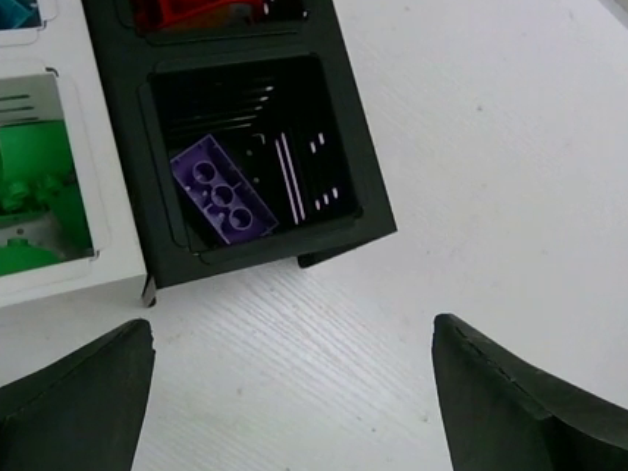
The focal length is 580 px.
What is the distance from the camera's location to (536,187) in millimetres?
450

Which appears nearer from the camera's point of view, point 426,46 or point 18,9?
point 18,9

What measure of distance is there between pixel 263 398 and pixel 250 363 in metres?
0.023

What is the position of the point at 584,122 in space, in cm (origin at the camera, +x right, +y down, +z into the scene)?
(22.2, -9.2, 47.7)

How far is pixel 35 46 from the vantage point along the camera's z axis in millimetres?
223

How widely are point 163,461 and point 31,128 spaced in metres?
0.196

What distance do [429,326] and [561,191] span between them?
0.161 m

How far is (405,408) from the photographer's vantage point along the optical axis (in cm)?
38.3

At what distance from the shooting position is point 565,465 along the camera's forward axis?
71mm

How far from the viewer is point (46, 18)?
0.225 metres

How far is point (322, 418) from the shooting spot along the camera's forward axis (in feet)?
1.193

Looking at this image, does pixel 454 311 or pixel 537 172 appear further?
pixel 537 172

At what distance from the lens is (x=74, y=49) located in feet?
0.746

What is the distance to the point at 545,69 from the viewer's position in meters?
0.474

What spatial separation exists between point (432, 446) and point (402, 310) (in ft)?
0.306

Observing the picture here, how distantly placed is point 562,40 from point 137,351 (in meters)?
0.470

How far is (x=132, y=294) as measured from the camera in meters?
0.342

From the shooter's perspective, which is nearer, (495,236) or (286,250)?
(286,250)

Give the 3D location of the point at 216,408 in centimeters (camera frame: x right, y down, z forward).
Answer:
(-5.9, 10.4, 34.5)

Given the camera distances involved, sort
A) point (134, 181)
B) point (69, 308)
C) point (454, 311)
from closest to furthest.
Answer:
point (134, 181) → point (69, 308) → point (454, 311)

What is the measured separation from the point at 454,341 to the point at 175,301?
25.1cm

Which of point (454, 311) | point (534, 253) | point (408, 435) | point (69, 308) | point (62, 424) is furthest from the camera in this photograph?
point (534, 253)

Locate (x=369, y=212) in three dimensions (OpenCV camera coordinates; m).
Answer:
(0.024, -0.010, 0.255)
